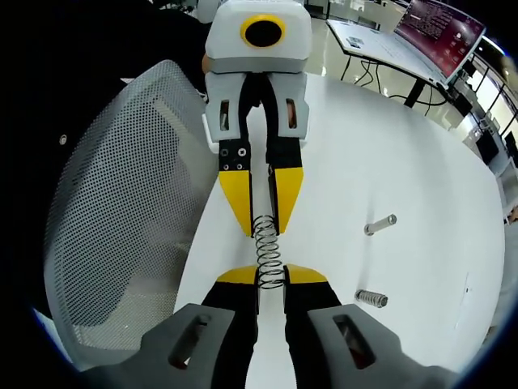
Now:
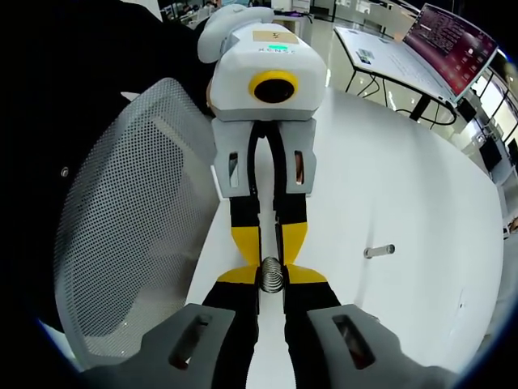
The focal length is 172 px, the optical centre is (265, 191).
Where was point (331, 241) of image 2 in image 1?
[331, 220]
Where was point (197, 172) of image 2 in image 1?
[192, 154]
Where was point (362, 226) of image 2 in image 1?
[361, 204]
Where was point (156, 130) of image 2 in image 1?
[154, 110]
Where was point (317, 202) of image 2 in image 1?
[314, 180]
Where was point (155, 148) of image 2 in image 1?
[151, 128]
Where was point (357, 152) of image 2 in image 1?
[352, 134]
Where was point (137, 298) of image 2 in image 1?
[130, 286]
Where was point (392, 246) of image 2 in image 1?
[393, 216]
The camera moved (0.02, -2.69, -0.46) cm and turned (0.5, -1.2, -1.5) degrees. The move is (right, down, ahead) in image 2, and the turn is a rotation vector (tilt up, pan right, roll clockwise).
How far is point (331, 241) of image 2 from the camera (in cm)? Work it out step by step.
In image 1: (331, 220)
Lens distortion: too large to triangulate
Estimated depth ~ 21.4 cm
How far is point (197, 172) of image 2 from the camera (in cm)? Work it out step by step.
In image 1: (192, 154)
Lens distortion: too large to triangulate
Estimated depth ~ 24.3 cm
